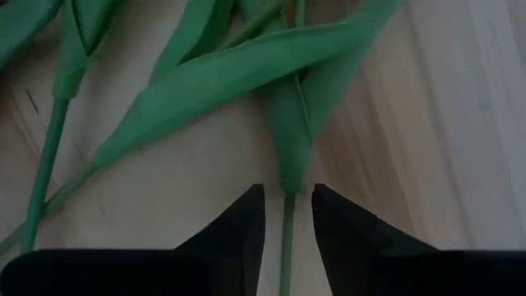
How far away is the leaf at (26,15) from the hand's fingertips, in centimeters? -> About 11.7 cm
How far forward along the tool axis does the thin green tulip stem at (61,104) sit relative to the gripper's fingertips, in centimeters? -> About 0.5 cm
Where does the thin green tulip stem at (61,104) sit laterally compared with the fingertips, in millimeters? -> Left 89 mm
